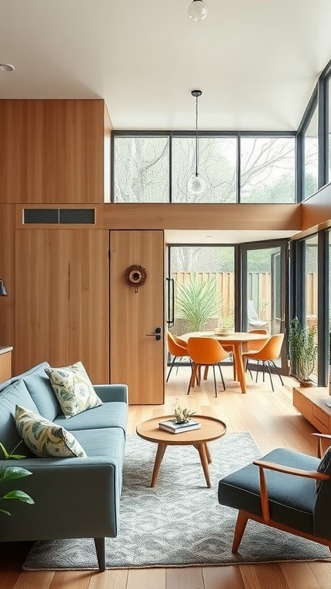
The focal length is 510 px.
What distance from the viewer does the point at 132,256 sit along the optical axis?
6.00 metres

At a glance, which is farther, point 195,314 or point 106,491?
point 195,314

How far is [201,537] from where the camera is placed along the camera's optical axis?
281 cm

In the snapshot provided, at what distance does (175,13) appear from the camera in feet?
13.9

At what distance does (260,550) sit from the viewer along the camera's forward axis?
267 centimetres

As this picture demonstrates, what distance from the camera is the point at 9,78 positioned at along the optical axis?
5.46m

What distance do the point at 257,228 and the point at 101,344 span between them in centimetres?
235

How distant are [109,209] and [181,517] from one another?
12.4ft

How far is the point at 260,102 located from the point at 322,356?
3100 mm

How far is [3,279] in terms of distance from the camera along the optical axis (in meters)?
5.94

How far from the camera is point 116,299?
19.7 feet

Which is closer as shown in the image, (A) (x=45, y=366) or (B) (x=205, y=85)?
(A) (x=45, y=366)

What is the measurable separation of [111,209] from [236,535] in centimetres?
413

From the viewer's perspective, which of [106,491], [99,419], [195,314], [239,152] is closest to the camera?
[106,491]

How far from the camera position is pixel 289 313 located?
7167 mm

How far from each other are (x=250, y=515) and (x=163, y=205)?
13.7 feet

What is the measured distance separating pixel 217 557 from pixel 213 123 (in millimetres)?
5452

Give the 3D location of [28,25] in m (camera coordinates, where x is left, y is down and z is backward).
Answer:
(1.18, -2.32, -4.49)

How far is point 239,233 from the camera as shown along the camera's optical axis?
6.63 metres

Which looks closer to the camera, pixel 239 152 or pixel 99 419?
pixel 99 419

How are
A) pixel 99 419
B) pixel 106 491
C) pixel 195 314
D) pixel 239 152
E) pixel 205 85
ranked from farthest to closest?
pixel 195 314
pixel 239 152
pixel 205 85
pixel 99 419
pixel 106 491

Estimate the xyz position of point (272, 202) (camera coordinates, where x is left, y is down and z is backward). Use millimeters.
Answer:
(-1439, -1237, -6811)

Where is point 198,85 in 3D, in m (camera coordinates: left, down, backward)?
(-0.36, -2.30, -5.65)
